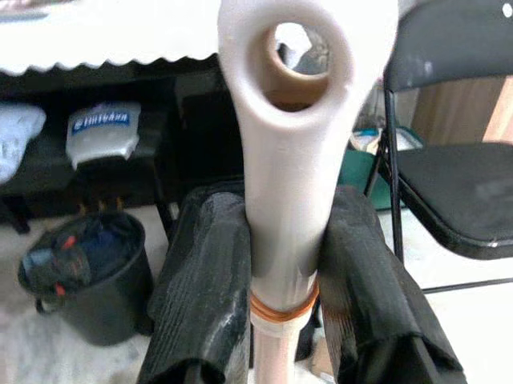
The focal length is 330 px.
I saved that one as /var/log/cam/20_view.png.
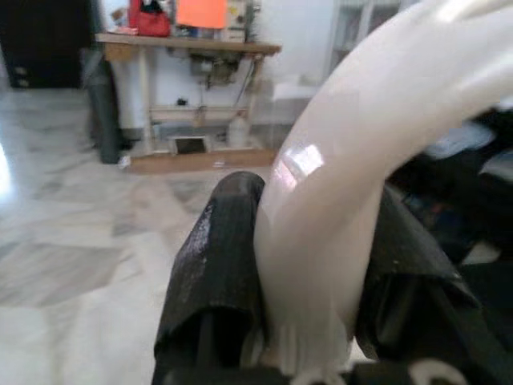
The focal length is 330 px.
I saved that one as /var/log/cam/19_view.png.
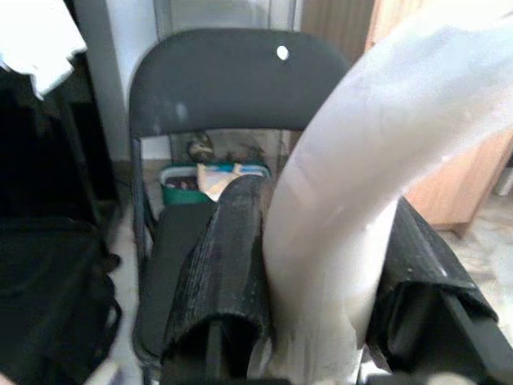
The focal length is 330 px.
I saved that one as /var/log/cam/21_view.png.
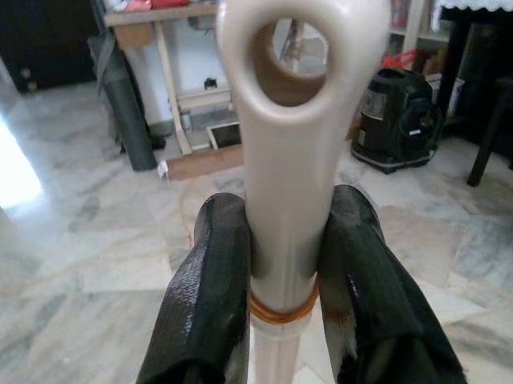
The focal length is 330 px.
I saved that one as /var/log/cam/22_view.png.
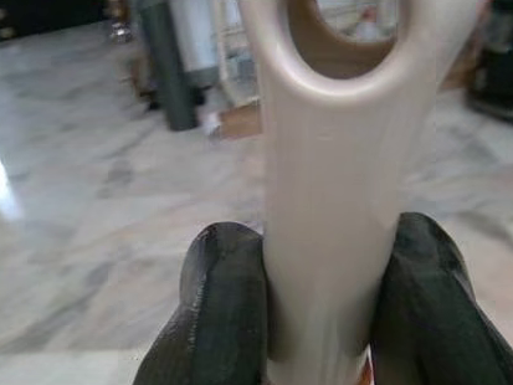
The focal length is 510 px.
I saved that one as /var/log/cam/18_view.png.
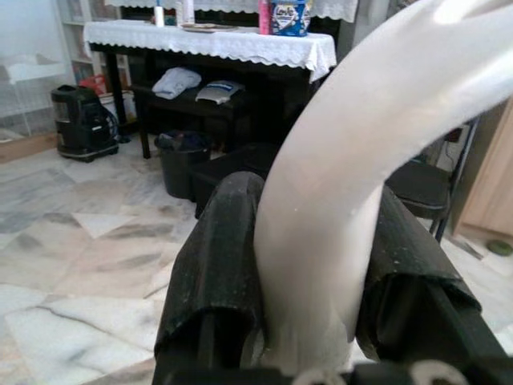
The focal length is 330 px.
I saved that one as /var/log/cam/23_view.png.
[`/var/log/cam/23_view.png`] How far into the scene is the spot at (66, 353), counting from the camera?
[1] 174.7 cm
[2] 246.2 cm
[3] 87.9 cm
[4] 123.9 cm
3
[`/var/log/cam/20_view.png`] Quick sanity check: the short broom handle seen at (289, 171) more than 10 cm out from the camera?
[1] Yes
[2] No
2
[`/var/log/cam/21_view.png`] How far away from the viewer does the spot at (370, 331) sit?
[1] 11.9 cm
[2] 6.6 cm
2
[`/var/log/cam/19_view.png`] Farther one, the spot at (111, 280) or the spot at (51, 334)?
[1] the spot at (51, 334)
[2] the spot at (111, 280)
2
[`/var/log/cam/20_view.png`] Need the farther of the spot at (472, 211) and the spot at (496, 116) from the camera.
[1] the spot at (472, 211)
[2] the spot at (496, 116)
2
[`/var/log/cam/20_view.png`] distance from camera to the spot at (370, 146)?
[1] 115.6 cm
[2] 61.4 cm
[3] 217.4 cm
1
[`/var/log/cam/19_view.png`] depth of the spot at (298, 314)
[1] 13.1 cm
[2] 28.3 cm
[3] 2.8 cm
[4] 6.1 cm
4
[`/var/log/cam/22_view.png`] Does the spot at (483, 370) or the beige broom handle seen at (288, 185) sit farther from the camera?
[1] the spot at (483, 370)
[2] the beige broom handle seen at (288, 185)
1
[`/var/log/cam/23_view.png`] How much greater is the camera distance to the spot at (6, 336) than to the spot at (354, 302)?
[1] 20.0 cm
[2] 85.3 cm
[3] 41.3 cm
2
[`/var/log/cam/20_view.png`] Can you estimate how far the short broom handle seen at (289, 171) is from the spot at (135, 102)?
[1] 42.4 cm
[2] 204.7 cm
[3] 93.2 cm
3
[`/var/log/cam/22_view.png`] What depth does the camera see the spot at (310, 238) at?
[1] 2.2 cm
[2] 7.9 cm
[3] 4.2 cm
2
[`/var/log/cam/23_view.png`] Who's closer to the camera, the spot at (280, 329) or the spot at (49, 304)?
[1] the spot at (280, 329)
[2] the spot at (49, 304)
1
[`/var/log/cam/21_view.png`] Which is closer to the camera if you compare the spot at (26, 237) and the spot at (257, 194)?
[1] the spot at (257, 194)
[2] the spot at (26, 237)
1
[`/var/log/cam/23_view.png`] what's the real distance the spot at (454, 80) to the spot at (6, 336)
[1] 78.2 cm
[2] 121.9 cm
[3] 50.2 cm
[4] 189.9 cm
2
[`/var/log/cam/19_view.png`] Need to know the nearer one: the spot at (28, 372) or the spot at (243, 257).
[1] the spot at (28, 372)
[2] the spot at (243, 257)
2
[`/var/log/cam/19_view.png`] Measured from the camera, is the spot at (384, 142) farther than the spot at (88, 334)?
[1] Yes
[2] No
2
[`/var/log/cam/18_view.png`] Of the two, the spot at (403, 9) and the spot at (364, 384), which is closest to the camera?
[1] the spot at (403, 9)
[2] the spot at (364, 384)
1
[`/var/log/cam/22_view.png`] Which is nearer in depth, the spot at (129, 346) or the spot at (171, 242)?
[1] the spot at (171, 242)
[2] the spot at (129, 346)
2
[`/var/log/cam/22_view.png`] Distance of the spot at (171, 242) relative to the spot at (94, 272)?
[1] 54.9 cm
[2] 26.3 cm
2
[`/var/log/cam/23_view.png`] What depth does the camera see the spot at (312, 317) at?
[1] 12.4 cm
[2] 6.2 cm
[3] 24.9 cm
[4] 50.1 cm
2
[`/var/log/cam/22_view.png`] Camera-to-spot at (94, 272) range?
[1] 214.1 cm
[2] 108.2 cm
2
